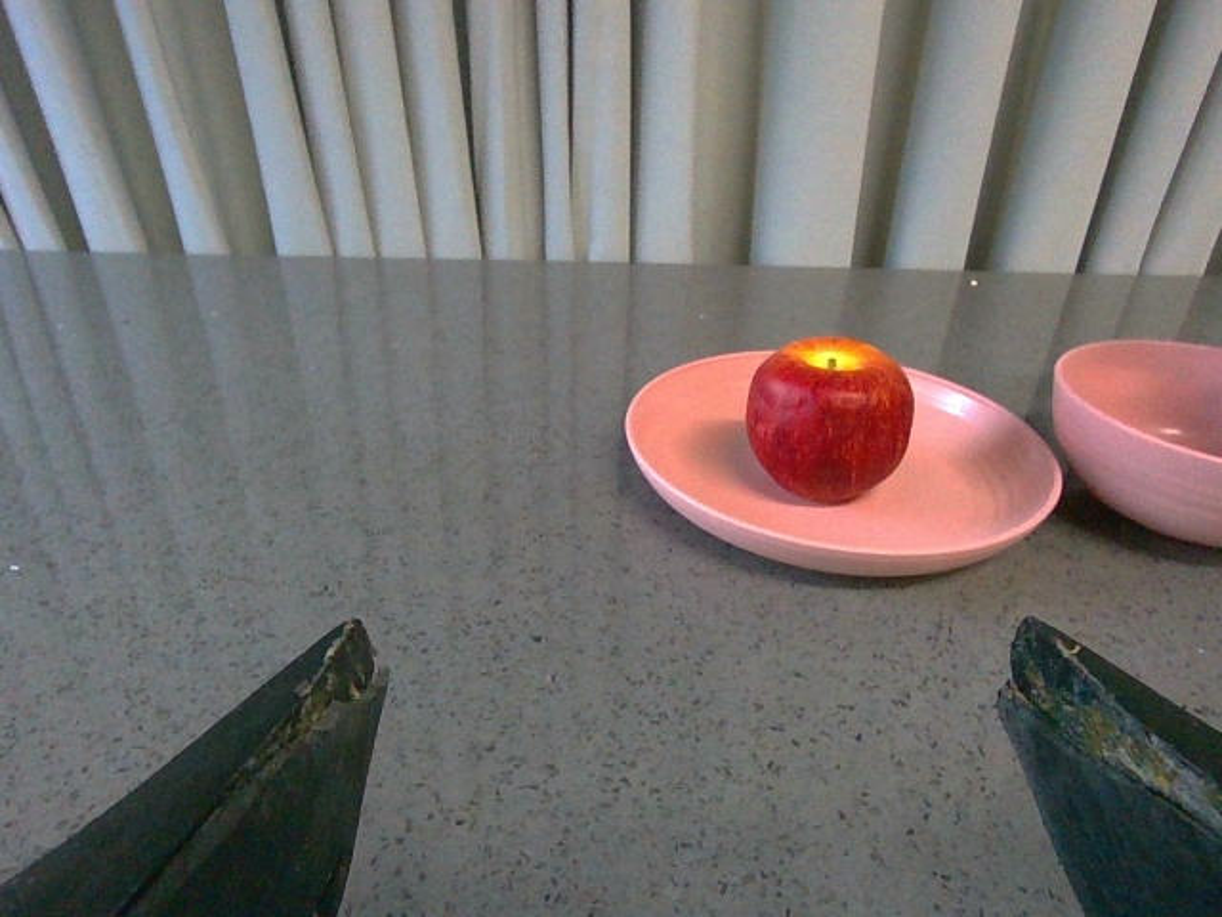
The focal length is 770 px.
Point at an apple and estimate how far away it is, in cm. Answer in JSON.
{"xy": [829, 400], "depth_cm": 30.7}
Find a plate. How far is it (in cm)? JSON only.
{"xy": [974, 486], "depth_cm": 35.3}
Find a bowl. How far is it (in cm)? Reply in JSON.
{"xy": [1135, 402], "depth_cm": 38.2}
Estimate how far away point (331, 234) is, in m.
0.72
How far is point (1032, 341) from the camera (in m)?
0.56
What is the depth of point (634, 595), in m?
0.29
